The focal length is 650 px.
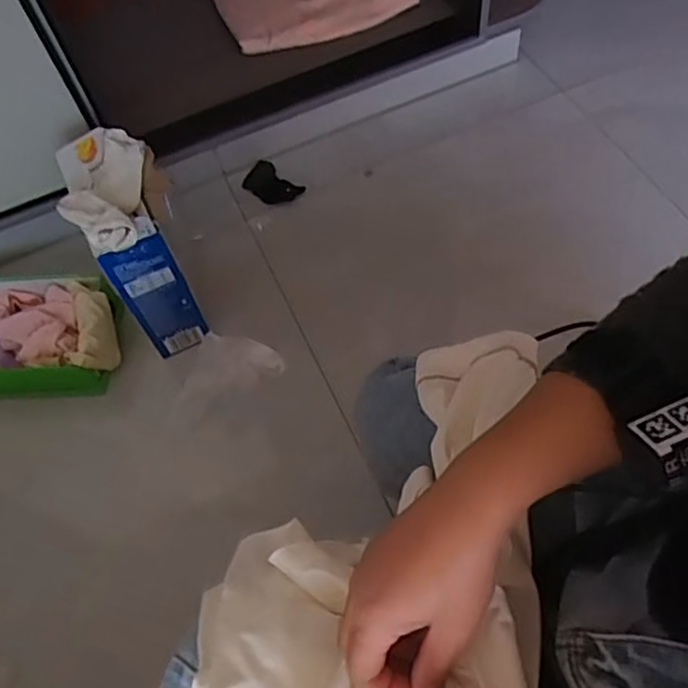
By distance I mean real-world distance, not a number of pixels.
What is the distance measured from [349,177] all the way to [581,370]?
4.150ft

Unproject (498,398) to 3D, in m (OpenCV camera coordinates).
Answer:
(0.131, 0.047, 0.553)

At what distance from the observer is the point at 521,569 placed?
45.3cm

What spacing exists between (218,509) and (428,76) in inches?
46.04

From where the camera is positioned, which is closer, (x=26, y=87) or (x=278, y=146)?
(x=26, y=87)

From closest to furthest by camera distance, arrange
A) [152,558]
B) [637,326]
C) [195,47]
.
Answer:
[637,326]
[152,558]
[195,47]

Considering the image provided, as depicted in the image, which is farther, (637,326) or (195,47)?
(195,47)

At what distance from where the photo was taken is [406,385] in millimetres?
698

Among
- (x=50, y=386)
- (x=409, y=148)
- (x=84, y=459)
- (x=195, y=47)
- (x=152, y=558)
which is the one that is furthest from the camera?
(x=195, y=47)

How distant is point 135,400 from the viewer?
1346 millimetres

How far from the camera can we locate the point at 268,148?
1608 millimetres

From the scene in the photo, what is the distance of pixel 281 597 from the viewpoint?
45.6 centimetres

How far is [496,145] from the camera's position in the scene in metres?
1.644

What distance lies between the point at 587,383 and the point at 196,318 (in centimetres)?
100.2

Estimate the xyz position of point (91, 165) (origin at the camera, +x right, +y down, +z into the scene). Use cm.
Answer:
(-43.6, -30.9, 112.5)

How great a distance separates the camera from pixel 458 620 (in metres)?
0.342

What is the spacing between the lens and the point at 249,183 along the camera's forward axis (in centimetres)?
157.4

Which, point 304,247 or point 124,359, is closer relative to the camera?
point 124,359

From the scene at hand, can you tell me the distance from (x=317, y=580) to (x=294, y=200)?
3.947 ft

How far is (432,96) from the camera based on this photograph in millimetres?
1638

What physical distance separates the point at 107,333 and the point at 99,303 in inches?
2.45

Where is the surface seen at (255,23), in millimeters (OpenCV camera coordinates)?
(-221, -794, 1611)

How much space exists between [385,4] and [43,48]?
86.0 centimetres
